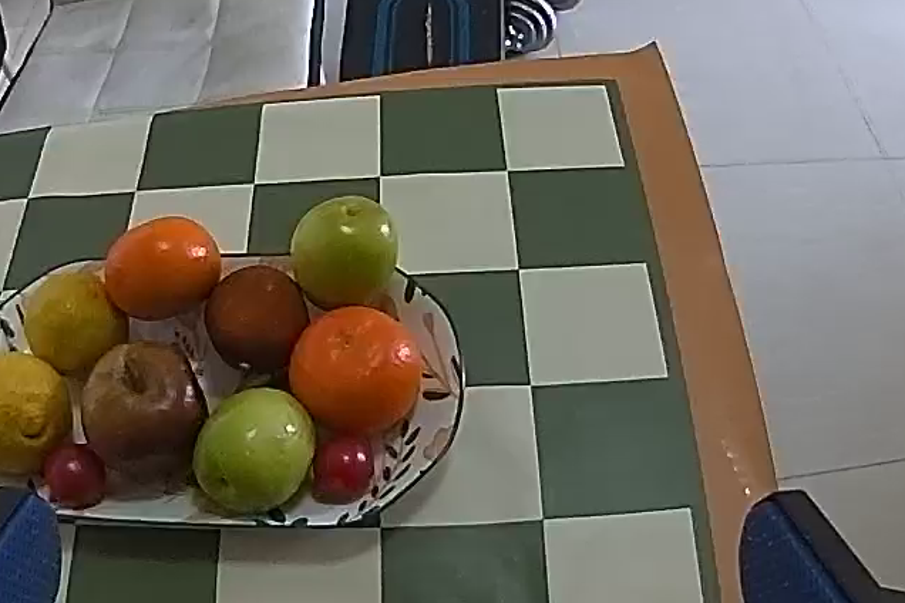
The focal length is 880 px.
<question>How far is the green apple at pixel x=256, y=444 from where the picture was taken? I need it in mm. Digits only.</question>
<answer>376</answer>
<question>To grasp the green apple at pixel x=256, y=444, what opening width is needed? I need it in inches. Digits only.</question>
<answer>2.1</answer>
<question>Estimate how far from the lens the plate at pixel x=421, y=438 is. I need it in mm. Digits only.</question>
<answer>414</answer>
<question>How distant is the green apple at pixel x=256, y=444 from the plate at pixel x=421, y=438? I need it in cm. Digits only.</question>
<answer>8.3</answer>
